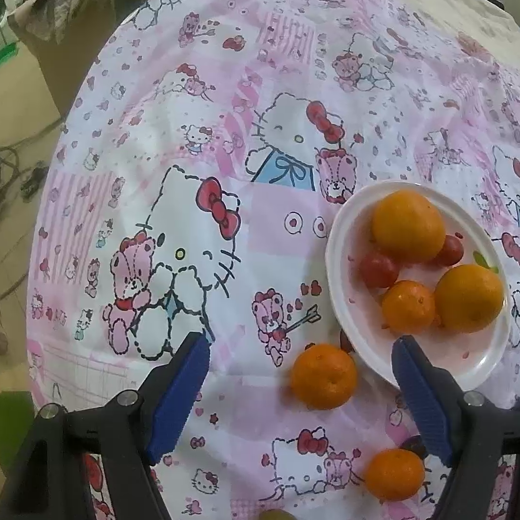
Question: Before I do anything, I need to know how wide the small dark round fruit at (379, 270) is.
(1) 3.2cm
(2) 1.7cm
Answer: 1

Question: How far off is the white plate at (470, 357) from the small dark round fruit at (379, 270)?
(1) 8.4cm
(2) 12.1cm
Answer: 2

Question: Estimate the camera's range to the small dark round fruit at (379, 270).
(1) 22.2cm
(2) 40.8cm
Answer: 1

